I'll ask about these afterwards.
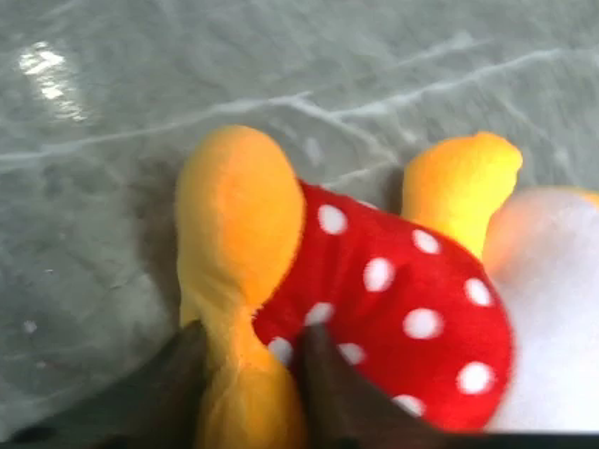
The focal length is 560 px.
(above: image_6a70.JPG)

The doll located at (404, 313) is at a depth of 140mm.
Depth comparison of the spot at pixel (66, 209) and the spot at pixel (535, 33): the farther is the spot at pixel (535, 33).
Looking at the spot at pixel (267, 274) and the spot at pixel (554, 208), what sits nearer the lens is the spot at pixel (267, 274).
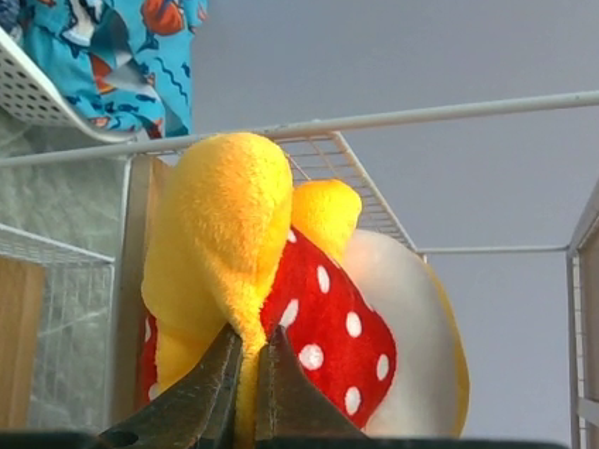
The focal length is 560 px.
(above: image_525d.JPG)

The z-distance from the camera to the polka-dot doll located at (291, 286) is 145mm.
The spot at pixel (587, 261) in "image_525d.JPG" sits 298mm from the camera.
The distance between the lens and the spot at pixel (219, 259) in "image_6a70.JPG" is 123mm.
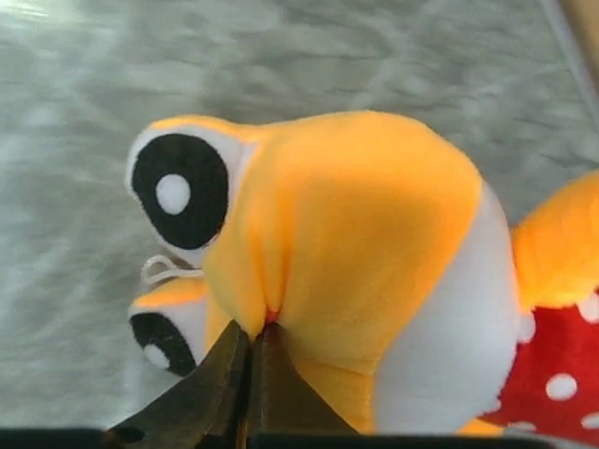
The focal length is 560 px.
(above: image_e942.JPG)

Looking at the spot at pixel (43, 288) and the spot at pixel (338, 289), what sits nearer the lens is the spot at pixel (338, 289).
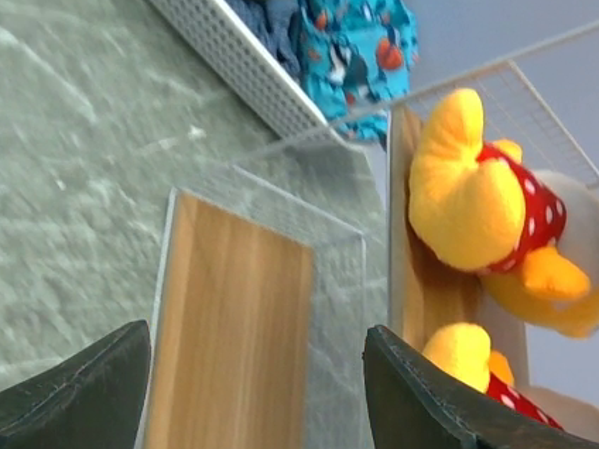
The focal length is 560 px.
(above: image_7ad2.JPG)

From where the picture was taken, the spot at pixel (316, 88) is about 569mm away.
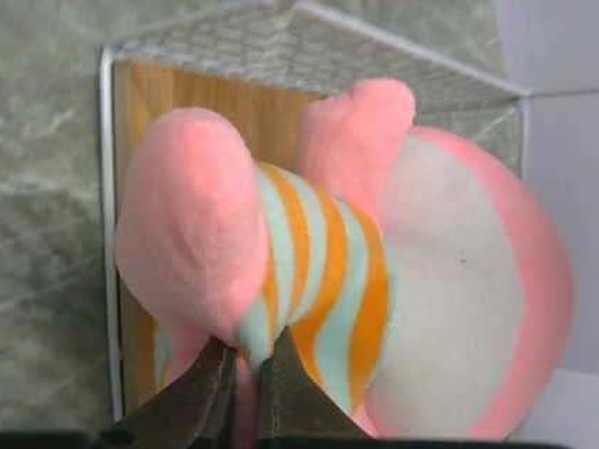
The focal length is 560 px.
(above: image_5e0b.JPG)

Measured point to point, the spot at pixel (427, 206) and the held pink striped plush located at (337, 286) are 41mm apart.
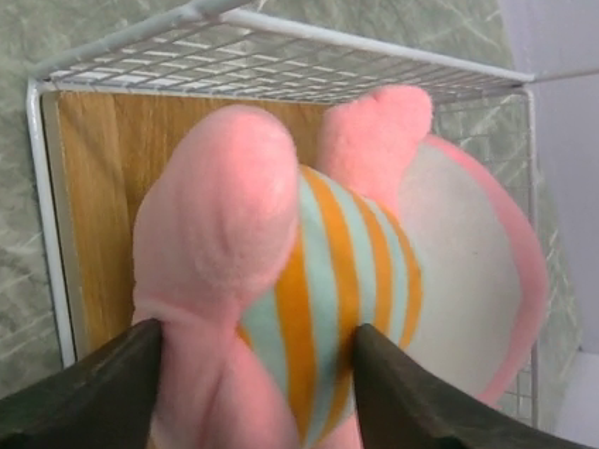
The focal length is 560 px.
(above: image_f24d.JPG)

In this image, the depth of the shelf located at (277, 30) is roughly 128mm.
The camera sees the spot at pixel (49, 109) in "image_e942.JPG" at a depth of 171mm.
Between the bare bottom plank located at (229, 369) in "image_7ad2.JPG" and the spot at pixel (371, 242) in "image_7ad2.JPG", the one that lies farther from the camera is the spot at pixel (371, 242) in "image_7ad2.JPG".
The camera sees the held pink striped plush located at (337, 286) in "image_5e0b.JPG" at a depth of 145mm.
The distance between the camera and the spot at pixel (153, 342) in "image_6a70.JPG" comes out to 161mm.
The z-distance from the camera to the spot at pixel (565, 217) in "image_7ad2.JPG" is 343mm.
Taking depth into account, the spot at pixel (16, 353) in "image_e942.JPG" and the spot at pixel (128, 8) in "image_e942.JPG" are 117mm apart.
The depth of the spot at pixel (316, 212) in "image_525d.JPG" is 193mm.
